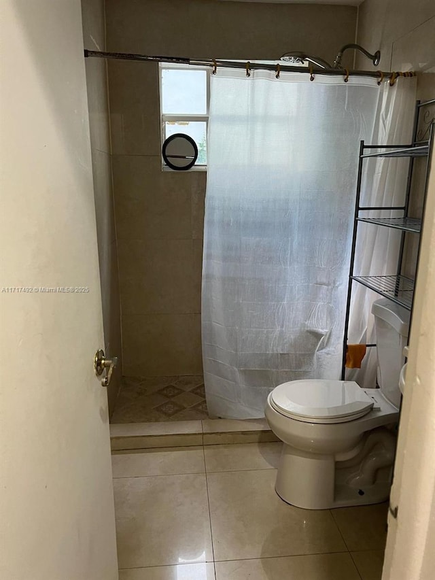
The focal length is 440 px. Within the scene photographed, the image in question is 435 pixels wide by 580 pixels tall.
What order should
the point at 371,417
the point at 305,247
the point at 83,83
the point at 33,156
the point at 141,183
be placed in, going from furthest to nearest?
1. the point at 141,183
2. the point at 305,247
3. the point at 371,417
4. the point at 83,83
5. the point at 33,156

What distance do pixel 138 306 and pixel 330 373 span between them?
4.12 ft

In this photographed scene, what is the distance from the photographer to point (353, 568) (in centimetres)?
155

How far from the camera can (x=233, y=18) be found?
2422mm

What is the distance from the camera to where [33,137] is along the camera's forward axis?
0.69 metres

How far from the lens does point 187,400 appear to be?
263cm

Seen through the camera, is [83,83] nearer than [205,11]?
Yes

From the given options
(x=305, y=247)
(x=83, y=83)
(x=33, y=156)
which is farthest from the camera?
(x=305, y=247)

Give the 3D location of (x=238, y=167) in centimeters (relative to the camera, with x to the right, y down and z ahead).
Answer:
(10, -57, 204)

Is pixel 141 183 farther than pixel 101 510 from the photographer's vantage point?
Yes

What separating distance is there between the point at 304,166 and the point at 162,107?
3.51ft

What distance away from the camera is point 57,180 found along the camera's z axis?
80 cm

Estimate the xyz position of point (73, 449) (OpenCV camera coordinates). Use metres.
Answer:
(-0.30, 0.33, 0.91)

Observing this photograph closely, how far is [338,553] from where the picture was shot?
1602 millimetres

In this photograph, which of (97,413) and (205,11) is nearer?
(97,413)

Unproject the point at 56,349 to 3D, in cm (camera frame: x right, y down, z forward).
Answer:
(-29, 11, 81)

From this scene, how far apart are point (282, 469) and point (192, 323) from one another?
1.22 meters

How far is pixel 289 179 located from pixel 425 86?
2.20 feet

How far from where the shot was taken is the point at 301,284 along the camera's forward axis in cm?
219

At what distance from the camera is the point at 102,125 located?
2.32 m

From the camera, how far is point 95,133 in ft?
6.87

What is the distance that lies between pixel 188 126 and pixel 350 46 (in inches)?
40.5

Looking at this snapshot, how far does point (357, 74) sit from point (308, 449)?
1.62m
